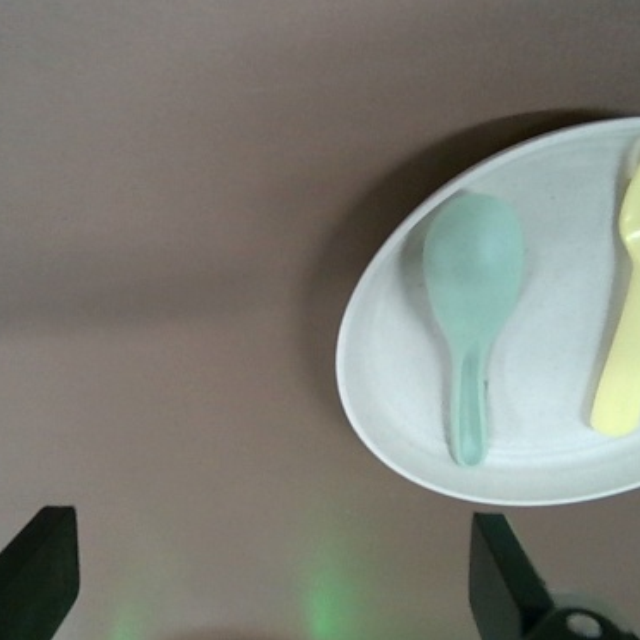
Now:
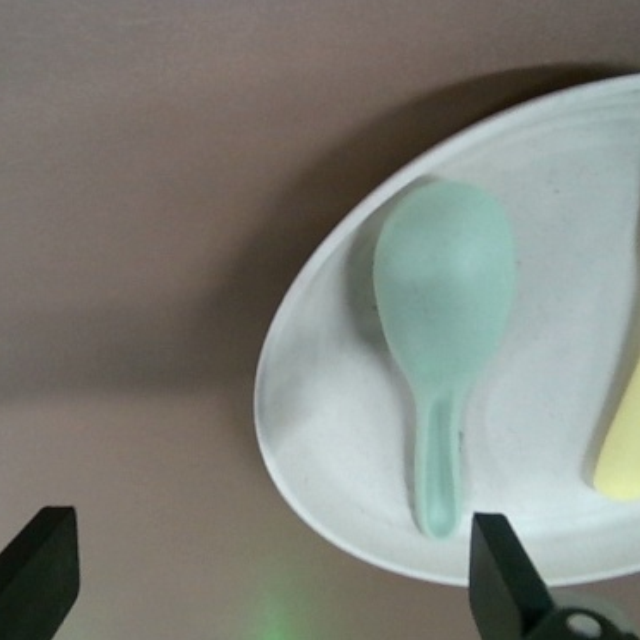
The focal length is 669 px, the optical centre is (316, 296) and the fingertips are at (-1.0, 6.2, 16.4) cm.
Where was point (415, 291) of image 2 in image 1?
[452, 272]
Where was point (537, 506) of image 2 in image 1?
[546, 442]
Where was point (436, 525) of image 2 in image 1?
[467, 456]
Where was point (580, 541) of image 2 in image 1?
[581, 469]
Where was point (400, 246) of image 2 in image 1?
[441, 239]
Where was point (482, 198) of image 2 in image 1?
[499, 204]
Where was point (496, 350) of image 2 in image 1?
[511, 316]
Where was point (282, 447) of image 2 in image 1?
[353, 391]
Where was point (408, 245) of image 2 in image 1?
[447, 238]
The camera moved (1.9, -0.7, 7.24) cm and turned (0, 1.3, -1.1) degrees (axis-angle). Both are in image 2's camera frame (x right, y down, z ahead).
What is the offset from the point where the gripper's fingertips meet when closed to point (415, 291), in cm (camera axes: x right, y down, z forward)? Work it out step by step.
Same point in image 1: (452, 272)
Lens distortion: small
With the camera's turn undone = (452, 272) rotated by (0, -1.3, 1.1) degrees = (437, 275)
Disparity in x = 437 - 415 = 22 px
Pixels from centre = 437 - 316 = 121 px
Depth = (focal length · move right - pixels from centre · move ahead) / disparity = (669 · 1.9 - 121 · 7.24) / 22 = (1271.1 - 876.04) / 22 = 395.06 / 22 = 18.0 cm
Right of the camera = (x - centre x) · depth / focal length = (415 - 316) · 18.0 / 669 = 2.7 cm
Down from the camera = (y - centre y) · depth / focal length = (291 - 296) · 18.0 / 669 = -0.1 cm
Offset = (right, down, depth) - fingertips = (2.7, -0.1, 18.0) - (-1.0, 6.2, 16.4) = (3.7, -6.3, 1.6) cm
Would closing now pinch that exact spot? no
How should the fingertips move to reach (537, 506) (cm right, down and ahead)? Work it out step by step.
Same point in image 1: (546, 442)
Lens distortion: small
With the camera's turn undone = (546, 442) rotated by (0, -1.3, 1.1) degrees = (526, 445)
Disparity in y = 445 - 506 = -61 px
Pixels from centre = 445 - 296 = 149 px
Depth = (focal length · move down - pixels from centre · move ahead) / disparity = (669 · (-0.7) - 149 · 7.24) / (-61) = (-468.3 - 1078.76) / (-61) = -1547.06 / (-61) = 25.4 cm
Right of the camera = (x - centre x) · depth / focal length = (537 - 316) · 25.4 / 669 = 8.4 cm
Down from the camera = (y - centre y) · depth / focal length = (506 - 296) · 25.4 / 669 = 8.0 cm
Offset = (right, down, depth) - fingertips = (8.4, 8.0, 25.4) - (-1.0, 6.2, 16.4) = (9.4, 1.8, 9.0) cm
Would closing now pinch that exact spot? no
